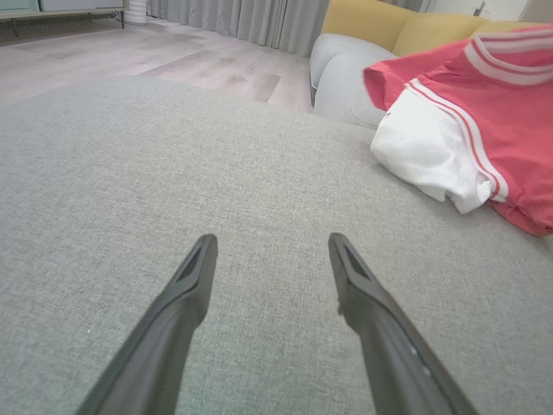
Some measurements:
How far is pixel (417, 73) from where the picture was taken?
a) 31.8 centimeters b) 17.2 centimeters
a)
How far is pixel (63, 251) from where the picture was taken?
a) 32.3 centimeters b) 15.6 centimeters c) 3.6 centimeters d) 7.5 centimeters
b)
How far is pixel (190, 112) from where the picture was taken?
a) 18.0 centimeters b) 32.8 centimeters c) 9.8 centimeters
b)
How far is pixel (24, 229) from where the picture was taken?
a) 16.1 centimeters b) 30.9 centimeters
a)
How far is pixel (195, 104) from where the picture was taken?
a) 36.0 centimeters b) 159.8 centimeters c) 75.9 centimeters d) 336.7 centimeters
a)
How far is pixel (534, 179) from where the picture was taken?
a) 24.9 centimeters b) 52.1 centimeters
a)
